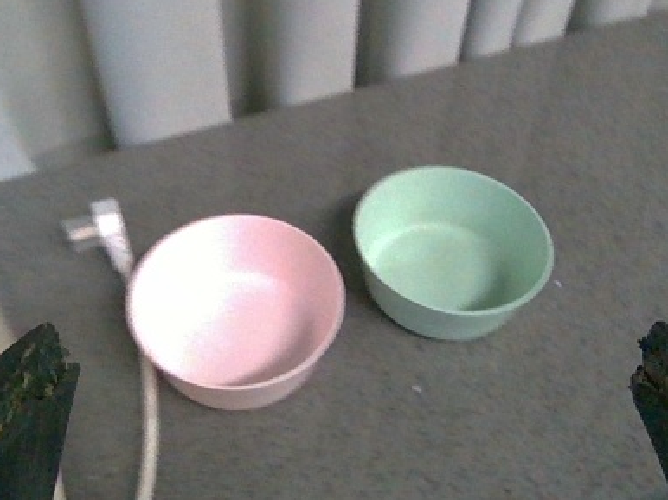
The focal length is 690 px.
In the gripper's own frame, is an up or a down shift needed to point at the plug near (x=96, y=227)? down
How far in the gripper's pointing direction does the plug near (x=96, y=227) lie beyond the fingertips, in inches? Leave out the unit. 12.1
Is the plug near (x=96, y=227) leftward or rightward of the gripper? left
